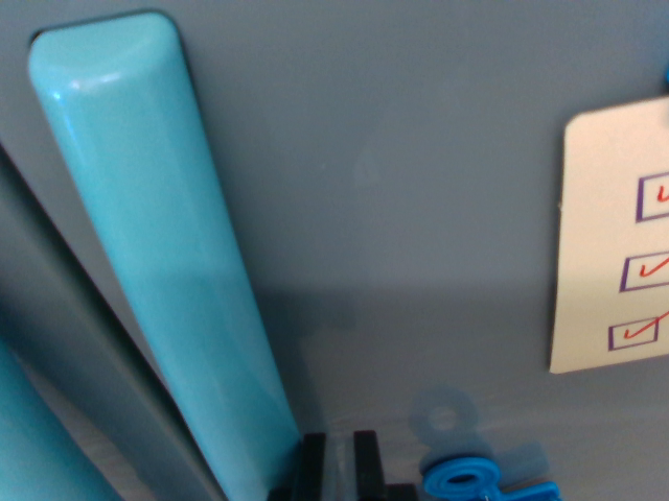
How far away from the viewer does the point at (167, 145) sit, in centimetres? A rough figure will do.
10 cm
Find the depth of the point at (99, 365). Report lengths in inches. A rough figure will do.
5 in
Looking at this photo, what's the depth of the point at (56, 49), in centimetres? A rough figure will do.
9 cm
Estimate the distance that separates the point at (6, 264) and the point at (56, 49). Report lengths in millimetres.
43 mm
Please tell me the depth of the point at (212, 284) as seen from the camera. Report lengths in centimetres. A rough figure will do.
11 cm
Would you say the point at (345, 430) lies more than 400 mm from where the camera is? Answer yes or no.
no
